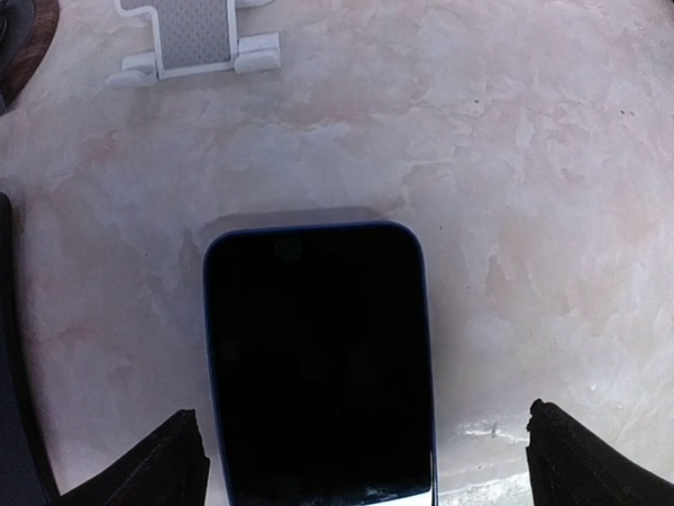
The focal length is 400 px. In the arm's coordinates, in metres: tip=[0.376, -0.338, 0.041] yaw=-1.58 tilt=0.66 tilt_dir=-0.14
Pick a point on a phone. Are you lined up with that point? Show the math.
Phone: at (318, 325)
Where the gripper would land if it went straight down: (358, 413)
Offset right in the image ~ -0.011 m
Offset up in the image ~ 0.029 m
Image right, in the arm's axes = (cos(yaw), sin(yaw)) = (cos(-1.58), sin(-1.58)) = (-0.009, -1.000)
Image up, in the arm's axes = (-sin(yaw), cos(yaw)) = (1.000, -0.009)
Move = offset right * image right + offset up * image up = -0.011 * (-0.009, -1.000) + 0.029 * (1.000, -0.009) = (0.029, 0.011) m
New position = tip + move = (0.376, -0.338) + (0.029, 0.011) = (0.405, -0.327) m
Distance to move = sqrt(0.029**2 + 0.011**2) = 0.031 m
Lined up (within 0.02 m)? 0.031 >= 0.02, so no
